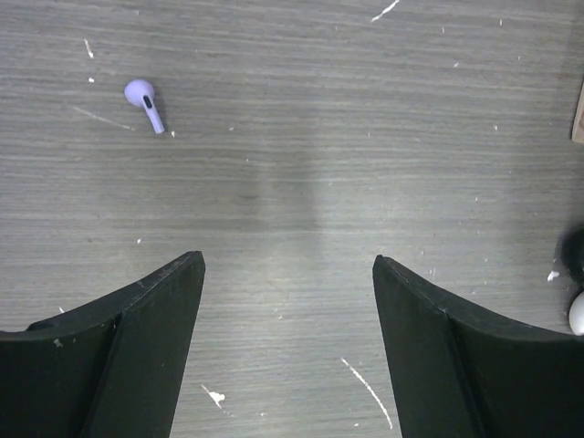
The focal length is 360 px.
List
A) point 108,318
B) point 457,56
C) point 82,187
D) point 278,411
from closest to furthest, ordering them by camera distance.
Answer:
point 108,318 → point 82,187 → point 457,56 → point 278,411

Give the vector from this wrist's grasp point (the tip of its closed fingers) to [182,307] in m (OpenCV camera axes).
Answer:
(-0.035, 0.013, -0.027)

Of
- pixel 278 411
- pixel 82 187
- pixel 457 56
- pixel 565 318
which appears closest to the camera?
pixel 82 187

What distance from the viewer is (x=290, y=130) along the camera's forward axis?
23.4 centimetres

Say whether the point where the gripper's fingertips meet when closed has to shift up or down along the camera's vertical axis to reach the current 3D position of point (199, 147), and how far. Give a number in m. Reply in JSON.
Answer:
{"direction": "up", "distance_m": 0.063}

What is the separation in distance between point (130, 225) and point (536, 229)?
297 mm

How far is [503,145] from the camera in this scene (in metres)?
0.26

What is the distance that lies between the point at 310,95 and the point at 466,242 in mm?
158

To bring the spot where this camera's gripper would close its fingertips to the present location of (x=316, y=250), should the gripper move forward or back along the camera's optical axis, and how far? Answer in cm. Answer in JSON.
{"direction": "forward", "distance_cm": 10.1}

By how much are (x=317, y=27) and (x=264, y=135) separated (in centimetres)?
7.5

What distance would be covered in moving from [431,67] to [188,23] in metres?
0.16

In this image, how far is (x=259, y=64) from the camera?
0.22 m

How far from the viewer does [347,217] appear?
0.25 meters

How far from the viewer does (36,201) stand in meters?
0.22

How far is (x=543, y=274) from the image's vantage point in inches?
11.14

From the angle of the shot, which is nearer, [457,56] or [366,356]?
[457,56]

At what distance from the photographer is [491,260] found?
0.27m

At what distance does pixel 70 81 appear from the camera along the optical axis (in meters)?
0.21

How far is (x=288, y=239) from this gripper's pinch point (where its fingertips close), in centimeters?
9.7

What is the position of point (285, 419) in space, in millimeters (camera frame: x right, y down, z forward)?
(-5, 151, 270)

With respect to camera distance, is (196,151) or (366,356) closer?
(196,151)

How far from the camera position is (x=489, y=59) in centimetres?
24.6

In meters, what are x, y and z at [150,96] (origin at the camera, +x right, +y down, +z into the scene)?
(-0.084, -0.073, 0.210)

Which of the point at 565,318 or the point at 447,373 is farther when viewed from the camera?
the point at 565,318

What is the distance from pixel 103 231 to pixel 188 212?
5.5 cm

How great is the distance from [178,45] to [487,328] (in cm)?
22.1

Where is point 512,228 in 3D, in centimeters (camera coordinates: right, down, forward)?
(16.8, 0.6, 27.2)
